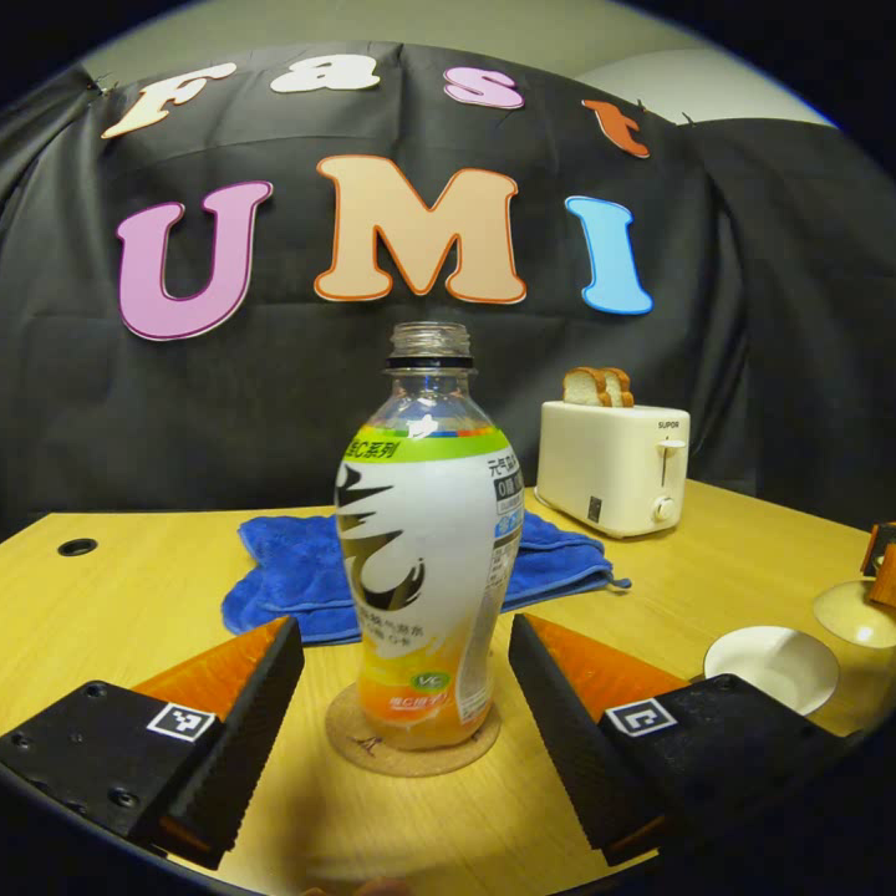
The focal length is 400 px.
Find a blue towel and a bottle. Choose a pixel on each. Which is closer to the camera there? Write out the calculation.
Blue towel: pixel (288, 578), depth ~ 28.8 cm
Bottle: pixel (424, 549), depth ~ 10.0 cm
Compare the depths: 10.0 < 28.8
Closer to the camera: bottle
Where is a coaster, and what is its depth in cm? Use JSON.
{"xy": [412, 742], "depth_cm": 12.8}
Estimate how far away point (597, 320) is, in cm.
64.9
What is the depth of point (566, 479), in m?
0.478
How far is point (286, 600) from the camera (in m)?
0.264
